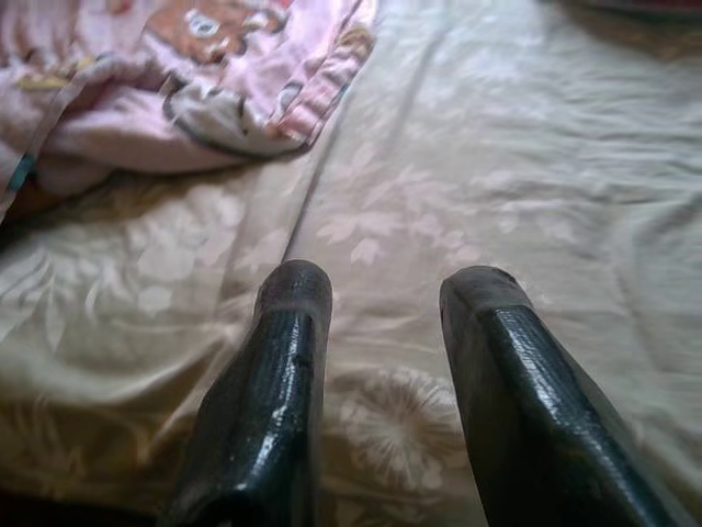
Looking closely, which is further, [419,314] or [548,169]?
[548,169]

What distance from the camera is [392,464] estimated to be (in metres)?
0.298

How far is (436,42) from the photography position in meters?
0.665

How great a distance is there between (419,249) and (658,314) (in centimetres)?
19.5

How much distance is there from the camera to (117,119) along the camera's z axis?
0.428 meters

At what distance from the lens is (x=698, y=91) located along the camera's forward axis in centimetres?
55.9

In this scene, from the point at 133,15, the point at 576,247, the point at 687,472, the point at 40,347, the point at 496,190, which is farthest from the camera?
the point at 133,15

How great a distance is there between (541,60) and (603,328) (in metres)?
0.451

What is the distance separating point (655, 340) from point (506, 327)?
33.3 cm

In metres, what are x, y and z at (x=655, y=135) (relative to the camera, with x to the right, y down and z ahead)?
(0.348, -0.145, 0.500)

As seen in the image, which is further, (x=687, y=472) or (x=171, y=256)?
(x=171, y=256)

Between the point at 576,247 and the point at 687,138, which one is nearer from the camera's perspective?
the point at 576,247

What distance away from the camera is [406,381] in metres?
0.315

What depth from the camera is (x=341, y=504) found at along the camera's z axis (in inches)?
13.08

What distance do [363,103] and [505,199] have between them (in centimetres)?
22.1

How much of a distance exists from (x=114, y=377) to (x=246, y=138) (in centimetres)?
25.5

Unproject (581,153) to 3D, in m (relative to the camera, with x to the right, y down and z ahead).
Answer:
(0.254, -0.120, 0.482)

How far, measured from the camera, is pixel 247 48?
0.628 meters

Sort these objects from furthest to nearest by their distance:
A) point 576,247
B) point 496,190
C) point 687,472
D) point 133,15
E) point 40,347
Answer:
point 133,15 → point 496,190 → point 576,247 → point 40,347 → point 687,472

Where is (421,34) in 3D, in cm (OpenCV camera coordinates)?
(10.9, -35.2, 68.0)

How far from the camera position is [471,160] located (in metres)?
0.477

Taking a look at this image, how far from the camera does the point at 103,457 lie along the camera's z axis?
333 mm

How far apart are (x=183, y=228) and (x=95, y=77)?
6.80 inches
